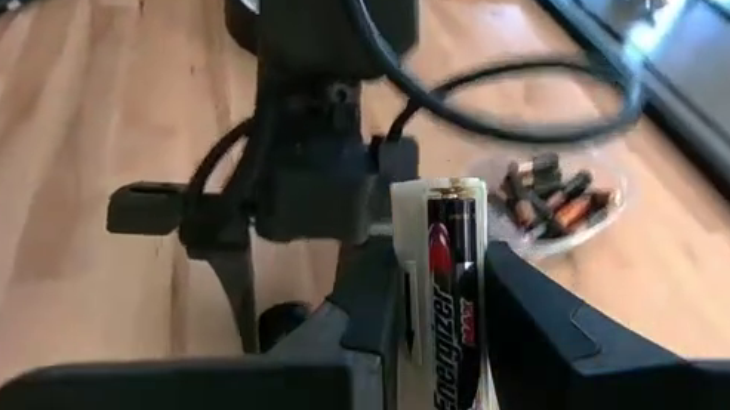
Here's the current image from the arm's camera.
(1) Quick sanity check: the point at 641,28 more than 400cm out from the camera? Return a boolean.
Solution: False
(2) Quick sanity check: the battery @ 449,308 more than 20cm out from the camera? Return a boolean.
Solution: False
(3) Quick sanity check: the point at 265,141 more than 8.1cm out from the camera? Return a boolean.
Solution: True
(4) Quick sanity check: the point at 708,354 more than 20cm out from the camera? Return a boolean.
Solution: True
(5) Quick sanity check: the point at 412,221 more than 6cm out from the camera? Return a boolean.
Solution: True
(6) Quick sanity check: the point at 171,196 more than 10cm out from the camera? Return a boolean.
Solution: True
